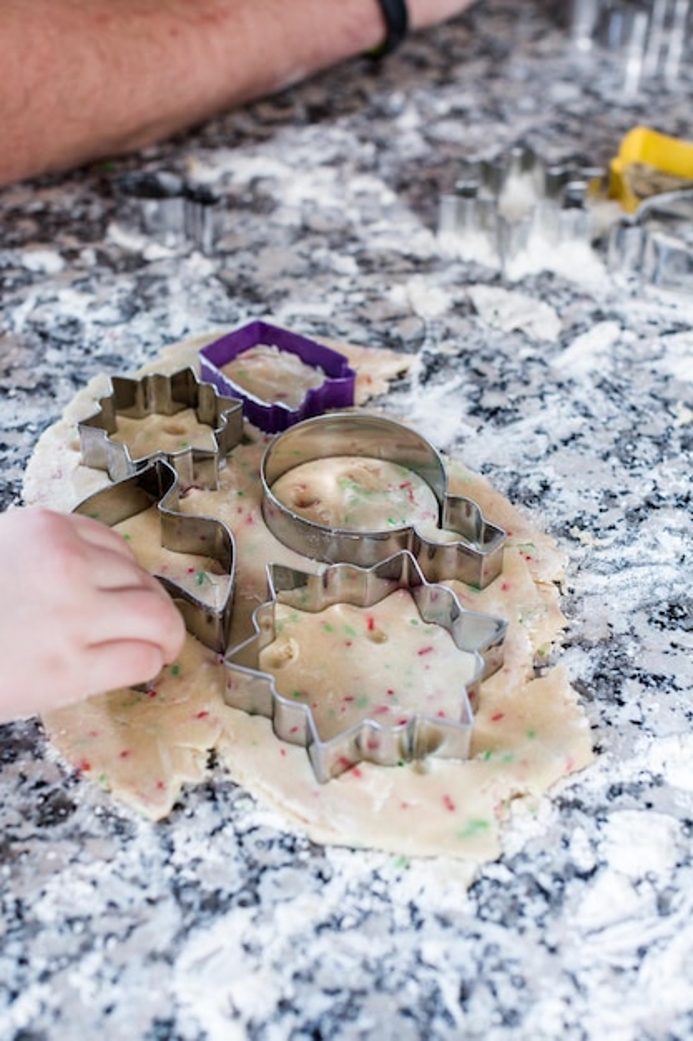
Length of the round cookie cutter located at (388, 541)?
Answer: About 9 cm.
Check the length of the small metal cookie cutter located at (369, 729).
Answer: About 8 cm.
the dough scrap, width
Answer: About 19 cm.
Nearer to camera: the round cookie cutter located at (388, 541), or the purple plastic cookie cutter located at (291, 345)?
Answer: The round cookie cutter.
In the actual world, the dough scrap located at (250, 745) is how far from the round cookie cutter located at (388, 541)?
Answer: About 9 cm.
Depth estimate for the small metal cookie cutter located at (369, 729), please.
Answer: About 54 cm.
